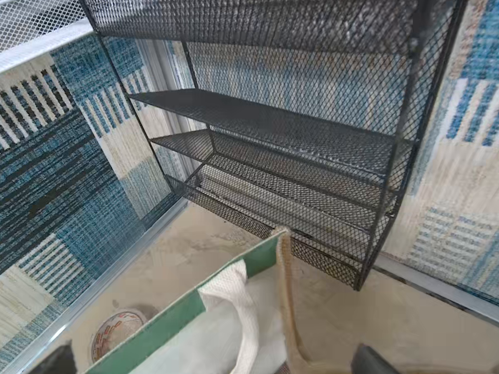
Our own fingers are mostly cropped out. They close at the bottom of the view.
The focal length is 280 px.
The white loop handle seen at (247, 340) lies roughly 141 millimeters from the fingertips.
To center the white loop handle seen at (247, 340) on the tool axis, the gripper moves 25 millimeters to the right and 102 millimeters down.
